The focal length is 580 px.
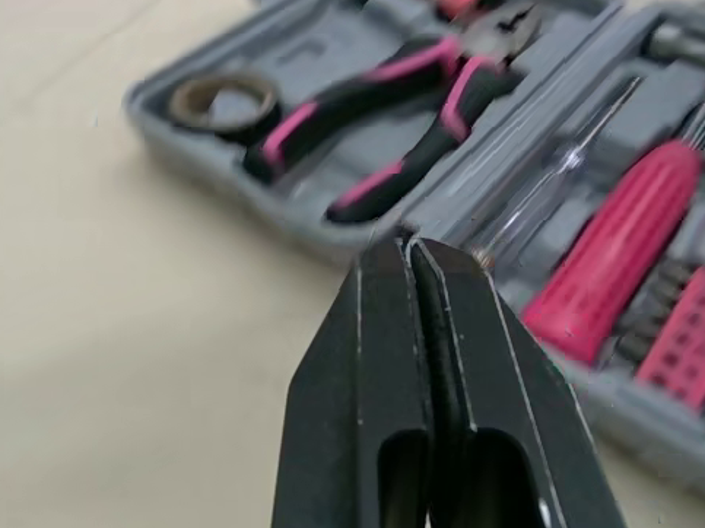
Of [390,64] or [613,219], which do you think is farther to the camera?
[390,64]

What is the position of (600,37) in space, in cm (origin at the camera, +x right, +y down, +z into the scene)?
(11.0, -10.1, 24.9)

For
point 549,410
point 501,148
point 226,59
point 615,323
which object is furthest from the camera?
point 226,59

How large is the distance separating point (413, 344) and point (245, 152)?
0.507 feet

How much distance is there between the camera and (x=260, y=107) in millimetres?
222

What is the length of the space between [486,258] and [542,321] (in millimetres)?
33

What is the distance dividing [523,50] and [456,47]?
3.4 centimetres

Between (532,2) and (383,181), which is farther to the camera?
(532,2)

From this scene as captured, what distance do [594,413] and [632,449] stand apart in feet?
0.041

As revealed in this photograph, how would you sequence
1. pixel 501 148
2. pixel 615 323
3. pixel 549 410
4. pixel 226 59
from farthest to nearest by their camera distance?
1. pixel 226 59
2. pixel 501 148
3. pixel 615 323
4. pixel 549 410

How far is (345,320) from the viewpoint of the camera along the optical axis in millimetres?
70

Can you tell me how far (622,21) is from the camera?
0.829 ft

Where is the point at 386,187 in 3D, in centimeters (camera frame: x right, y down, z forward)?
(1.1, -2.5, 18.8)

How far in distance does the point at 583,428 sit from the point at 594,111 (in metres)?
0.192

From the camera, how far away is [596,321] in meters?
0.152

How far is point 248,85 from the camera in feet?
0.764

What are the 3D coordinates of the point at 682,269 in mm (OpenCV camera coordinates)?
(100, 1, 167)

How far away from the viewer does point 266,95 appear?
22.8 centimetres

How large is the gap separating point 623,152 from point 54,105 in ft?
0.818

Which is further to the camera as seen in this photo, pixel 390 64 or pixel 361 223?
pixel 390 64

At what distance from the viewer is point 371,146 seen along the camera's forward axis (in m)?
0.219

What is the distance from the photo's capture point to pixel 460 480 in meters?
0.060

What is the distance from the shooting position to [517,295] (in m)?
0.172
